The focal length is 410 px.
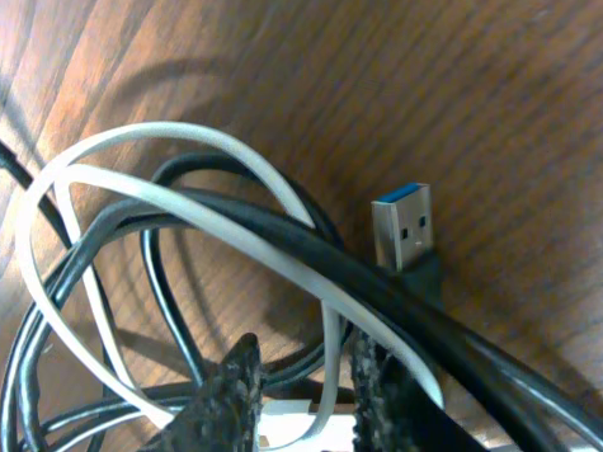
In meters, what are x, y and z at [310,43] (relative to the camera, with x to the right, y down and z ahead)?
(0.002, -0.036, 0.080)

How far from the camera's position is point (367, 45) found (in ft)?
0.246

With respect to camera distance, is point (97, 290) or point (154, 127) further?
point (97, 290)

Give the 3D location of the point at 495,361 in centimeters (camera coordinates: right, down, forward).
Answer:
(3.5, 2.4, 7.3)

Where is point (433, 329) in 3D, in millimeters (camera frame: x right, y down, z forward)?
(22, 17, 67)

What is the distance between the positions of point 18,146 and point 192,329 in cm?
9.1

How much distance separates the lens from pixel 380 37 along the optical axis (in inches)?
2.90

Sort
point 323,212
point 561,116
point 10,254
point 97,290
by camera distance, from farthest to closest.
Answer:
point 10,254 > point 97,290 > point 323,212 > point 561,116

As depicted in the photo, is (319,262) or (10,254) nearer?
(319,262)

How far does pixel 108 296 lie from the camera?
0.469 feet

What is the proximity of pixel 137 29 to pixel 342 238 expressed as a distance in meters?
0.072

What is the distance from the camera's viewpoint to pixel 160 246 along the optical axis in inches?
4.75

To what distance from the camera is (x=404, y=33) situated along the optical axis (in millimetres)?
72

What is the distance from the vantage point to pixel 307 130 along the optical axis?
86 millimetres

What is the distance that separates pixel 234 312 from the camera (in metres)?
0.114

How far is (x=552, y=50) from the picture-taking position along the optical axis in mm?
62

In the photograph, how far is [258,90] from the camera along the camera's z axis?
0.089 metres

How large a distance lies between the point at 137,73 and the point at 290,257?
69 mm

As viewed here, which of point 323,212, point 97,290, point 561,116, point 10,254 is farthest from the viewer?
point 10,254

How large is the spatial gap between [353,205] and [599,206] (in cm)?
4.2

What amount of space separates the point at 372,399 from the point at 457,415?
0.026 metres

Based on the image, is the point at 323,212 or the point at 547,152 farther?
the point at 323,212

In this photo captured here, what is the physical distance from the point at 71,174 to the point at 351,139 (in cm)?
5.9
